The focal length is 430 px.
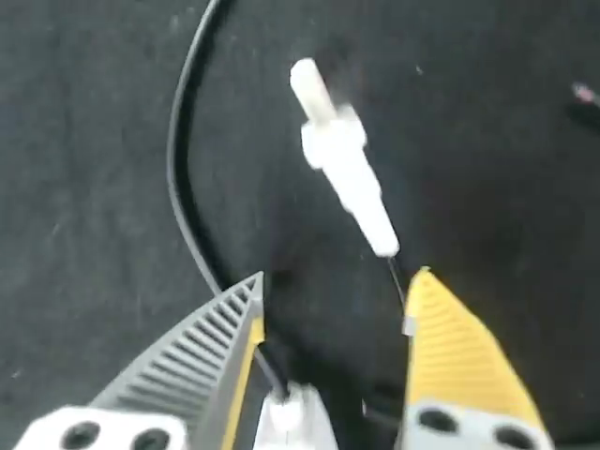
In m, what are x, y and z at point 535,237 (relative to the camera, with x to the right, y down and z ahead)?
(0.067, 0.004, 0.118)

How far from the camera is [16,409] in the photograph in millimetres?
138

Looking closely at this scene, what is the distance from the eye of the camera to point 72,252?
0.392 ft

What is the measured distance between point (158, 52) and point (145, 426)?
0.081 m

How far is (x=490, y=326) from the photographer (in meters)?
0.128

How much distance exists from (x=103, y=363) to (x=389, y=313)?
88 mm

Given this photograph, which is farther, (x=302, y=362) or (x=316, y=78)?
(x=302, y=362)

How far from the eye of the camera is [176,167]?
11.1 centimetres

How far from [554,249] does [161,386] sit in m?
0.108

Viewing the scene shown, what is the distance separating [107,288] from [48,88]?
55 millimetres

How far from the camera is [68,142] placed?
0.359 feet

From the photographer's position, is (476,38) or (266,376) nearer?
(476,38)

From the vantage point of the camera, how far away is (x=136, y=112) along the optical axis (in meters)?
0.107

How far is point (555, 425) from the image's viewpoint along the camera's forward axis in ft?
0.461

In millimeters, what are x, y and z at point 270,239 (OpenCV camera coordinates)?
(-6, 5, 118)

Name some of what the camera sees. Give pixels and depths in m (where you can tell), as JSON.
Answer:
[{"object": "plug", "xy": [342, 155], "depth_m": 0.108}, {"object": "cable", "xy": [172, 170]}]

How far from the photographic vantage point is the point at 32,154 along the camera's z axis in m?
0.110
